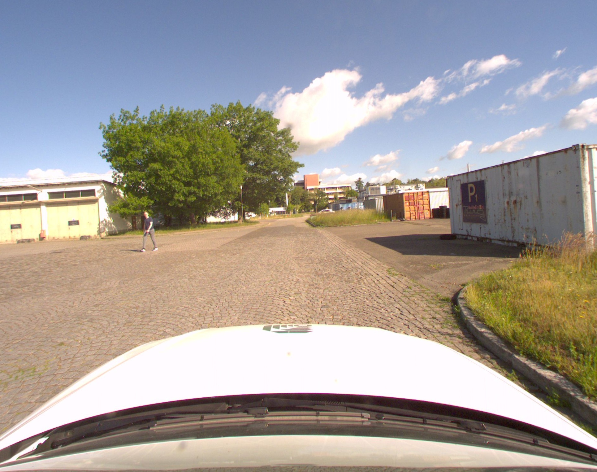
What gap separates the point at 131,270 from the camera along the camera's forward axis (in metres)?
9.09

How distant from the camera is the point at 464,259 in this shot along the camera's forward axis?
319 inches

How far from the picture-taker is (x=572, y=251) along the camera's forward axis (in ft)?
19.5

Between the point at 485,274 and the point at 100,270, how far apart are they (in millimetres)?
10243

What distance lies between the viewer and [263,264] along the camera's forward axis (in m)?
9.06

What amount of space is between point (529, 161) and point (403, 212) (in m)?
19.9

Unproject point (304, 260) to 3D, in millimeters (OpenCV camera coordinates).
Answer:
(152, 732, 9680)

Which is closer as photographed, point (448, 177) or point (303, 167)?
point (448, 177)

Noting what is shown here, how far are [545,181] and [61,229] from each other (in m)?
36.7

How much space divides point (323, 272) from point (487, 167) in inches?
277

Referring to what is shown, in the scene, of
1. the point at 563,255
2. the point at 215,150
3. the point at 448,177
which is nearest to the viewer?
the point at 563,255

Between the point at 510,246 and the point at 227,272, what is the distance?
844 centimetres

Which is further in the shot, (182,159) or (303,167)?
(303,167)

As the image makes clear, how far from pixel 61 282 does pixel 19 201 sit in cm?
3041

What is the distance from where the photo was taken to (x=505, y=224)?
977 cm

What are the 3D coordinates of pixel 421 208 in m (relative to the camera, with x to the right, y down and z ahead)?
(11.06, -2.55, 27.86)

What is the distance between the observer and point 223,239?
19.0 meters

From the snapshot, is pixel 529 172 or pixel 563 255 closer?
pixel 563 255

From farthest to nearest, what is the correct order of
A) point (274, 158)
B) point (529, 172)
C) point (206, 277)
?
point (274, 158)
point (529, 172)
point (206, 277)

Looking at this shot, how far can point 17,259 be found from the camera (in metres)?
14.2

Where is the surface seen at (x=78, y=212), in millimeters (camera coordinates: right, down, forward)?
(-22082, -2269, 28823)

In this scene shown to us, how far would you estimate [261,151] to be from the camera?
4329 centimetres

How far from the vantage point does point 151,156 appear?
1089 inches
